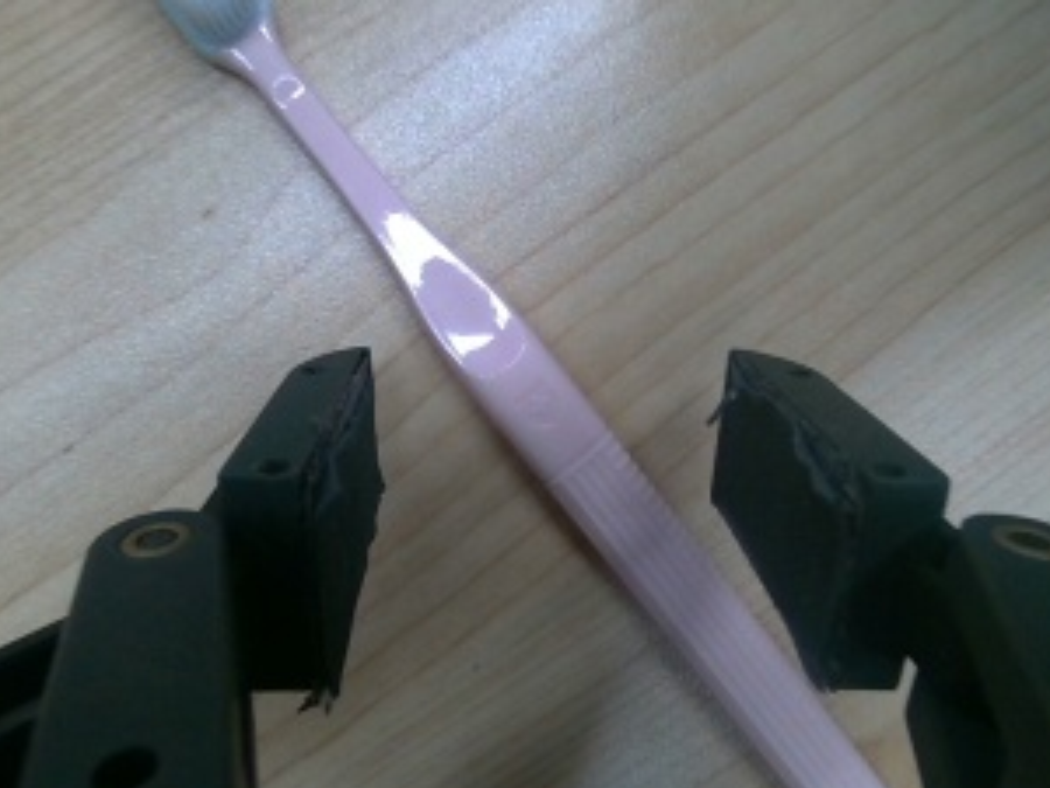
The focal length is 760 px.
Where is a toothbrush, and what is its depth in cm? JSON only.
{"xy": [523, 390], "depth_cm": 11.3}
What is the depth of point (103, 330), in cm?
10.9
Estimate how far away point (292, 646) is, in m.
0.075
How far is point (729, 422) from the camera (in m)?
0.099
